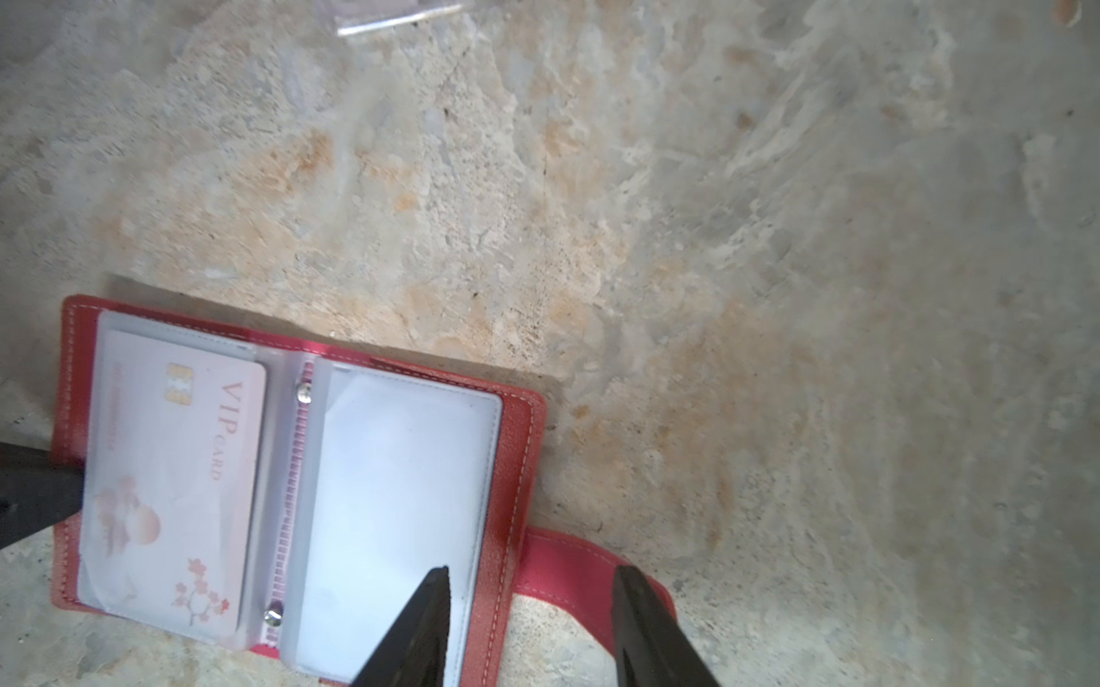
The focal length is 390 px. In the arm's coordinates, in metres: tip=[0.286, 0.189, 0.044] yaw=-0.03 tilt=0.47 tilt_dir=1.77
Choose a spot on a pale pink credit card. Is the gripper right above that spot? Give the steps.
Pale pink credit card: pixel (177, 404)
Spot straight below the gripper: (537, 537)
Gap right in the picture ≈ -0.108 m
Gap up in the picture ≈ 0.042 m
Picture right, in the arm's axes = (cos(yaw), sin(yaw)) = (cos(-0.03), sin(-0.03)) = (1.000, -0.030)
Picture up, in the arm's axes = (-sin(yaw), cos(yaw)) = (0.030, 1.000)
Move = gap right · picture right + gap up · picture up = -0.108 · (1.000, -0.030) + 0.042 · (0.030, 1.000) = (-0.107, 0.045) m
Target = tip + move = (0.286, 0.189) + (-0.107, 0.045) = (0.179, 0.234) m
Distance to move = √((-0.107)² + 0.045²) = 0.116 m
Lined up (within 0.02 m)? 0.116 ≥ 0.02, so no
